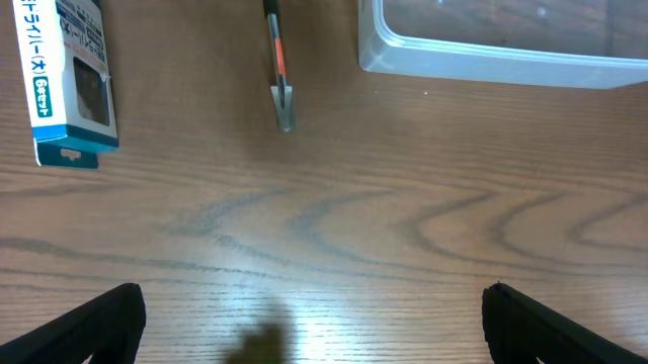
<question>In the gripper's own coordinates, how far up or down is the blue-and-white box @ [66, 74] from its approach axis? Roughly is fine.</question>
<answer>4 cm up</answer>
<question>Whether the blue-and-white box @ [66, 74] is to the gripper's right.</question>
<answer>no</answer>
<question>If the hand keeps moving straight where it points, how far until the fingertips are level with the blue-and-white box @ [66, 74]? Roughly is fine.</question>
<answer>16 cm</answer>
